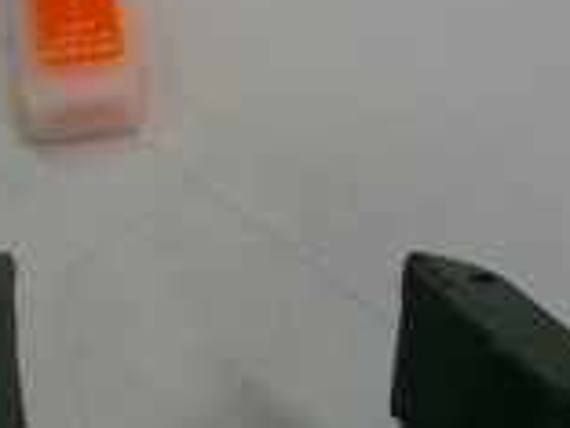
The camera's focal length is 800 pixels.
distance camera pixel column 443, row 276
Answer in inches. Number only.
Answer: 3.7
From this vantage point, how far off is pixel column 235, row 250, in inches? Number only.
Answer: 6.0
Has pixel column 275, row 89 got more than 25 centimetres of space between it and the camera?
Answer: nope
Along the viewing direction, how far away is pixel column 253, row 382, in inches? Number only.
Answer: 5.4
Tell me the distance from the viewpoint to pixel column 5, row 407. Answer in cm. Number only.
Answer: 8.7
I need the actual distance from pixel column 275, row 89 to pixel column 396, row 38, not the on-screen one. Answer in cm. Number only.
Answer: 3.3
